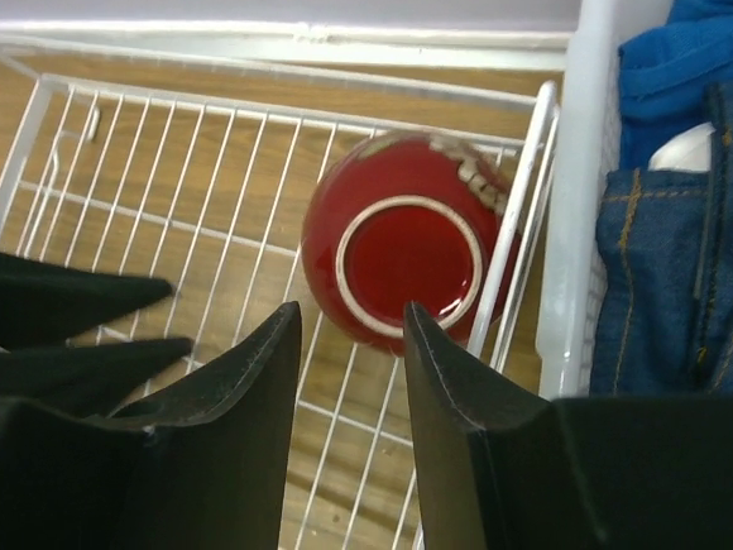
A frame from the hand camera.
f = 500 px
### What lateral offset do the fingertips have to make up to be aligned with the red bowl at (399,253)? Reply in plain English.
I'd say 0.7 inches right.

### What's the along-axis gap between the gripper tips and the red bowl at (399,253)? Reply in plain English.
Roughly 1.8 inches.

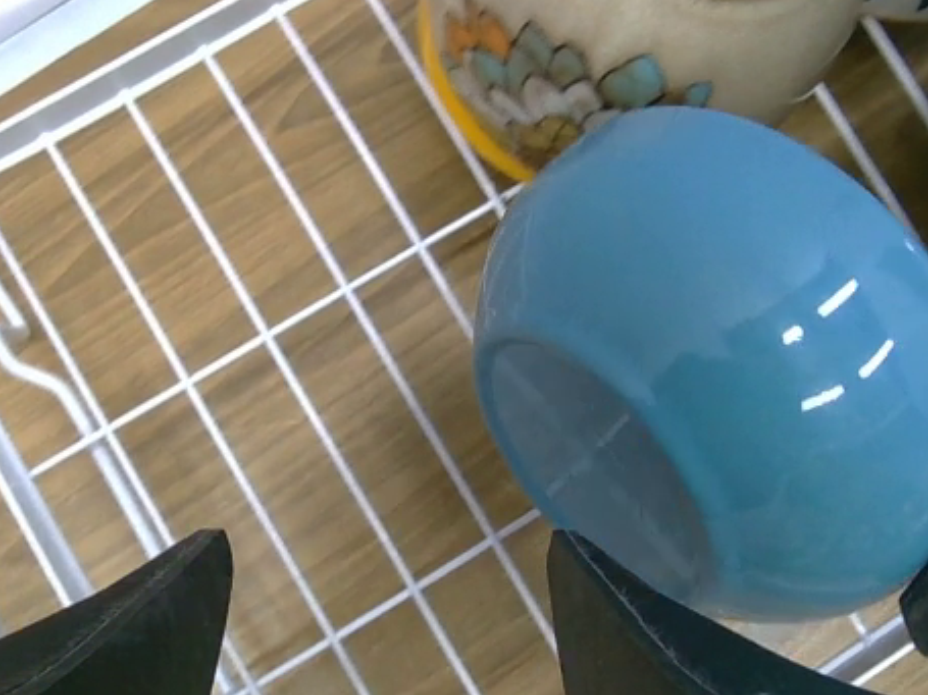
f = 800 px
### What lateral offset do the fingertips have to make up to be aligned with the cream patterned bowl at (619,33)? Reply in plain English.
I'd say 1.9 inches right.

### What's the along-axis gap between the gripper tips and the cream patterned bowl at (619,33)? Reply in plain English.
Roughly 3.8 inches.

